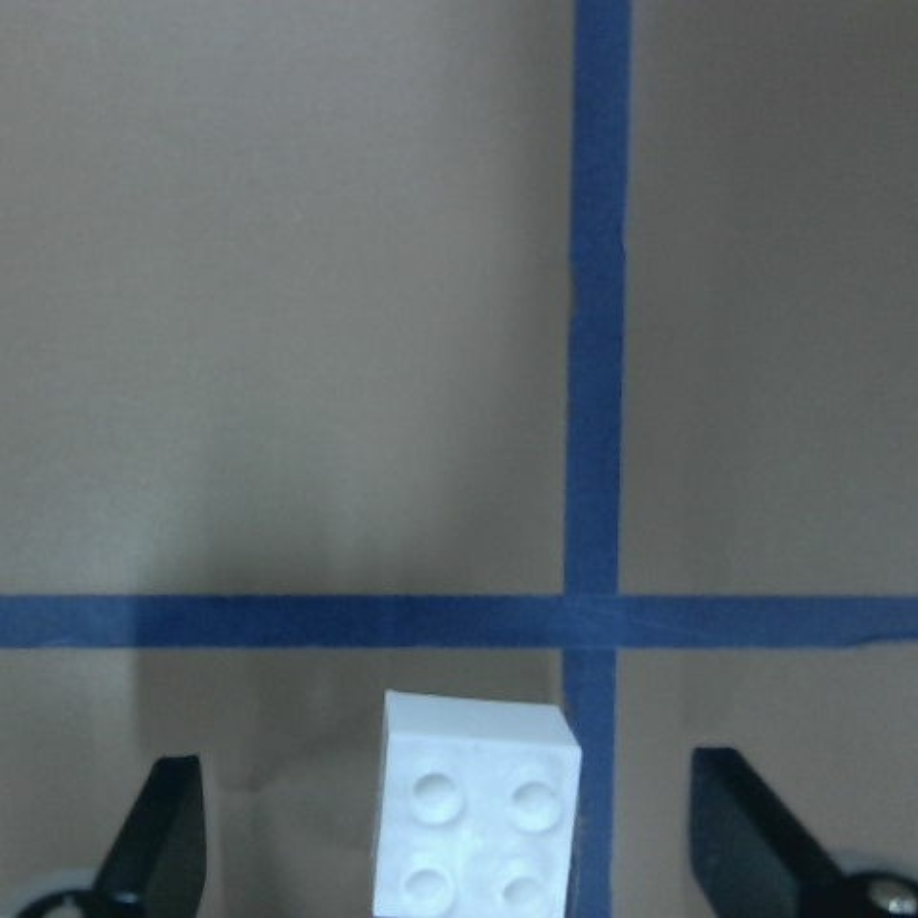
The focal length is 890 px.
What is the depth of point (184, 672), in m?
0.165
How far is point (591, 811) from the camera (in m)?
0.167
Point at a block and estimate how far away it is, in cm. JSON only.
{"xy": [479, 775], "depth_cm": 14.3}
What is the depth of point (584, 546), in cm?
16.3
